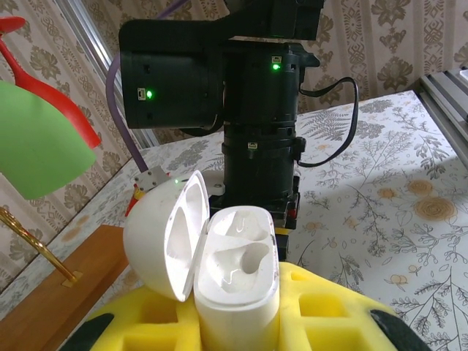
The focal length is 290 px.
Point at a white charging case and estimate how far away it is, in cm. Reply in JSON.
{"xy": [235, 281], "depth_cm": 6.9}
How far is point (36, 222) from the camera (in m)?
0.562
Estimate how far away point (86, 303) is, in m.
0.373
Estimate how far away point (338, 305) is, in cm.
6.6
